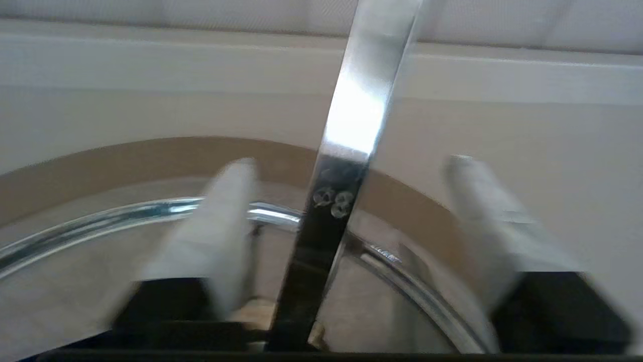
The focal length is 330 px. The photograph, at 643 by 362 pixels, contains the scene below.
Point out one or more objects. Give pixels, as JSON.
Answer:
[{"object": "slim upright handle", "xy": [352, 125]}]

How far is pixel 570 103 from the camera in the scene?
0.847 ft

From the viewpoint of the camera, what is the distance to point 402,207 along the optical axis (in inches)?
6.93
